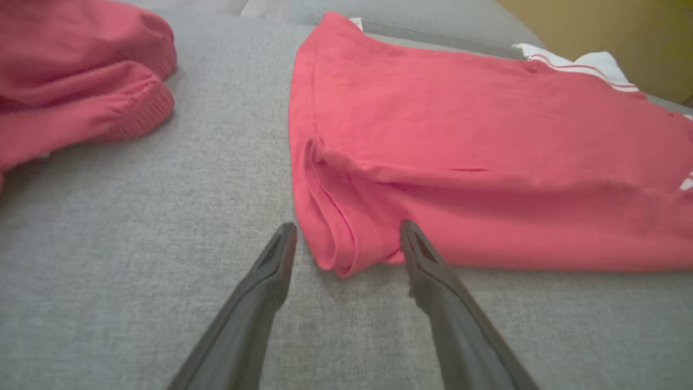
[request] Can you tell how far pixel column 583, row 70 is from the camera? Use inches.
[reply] ~11.3 inches
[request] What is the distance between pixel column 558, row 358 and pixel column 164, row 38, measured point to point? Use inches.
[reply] ~11.2 inches
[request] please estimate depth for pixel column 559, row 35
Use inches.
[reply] ~22.5 inches
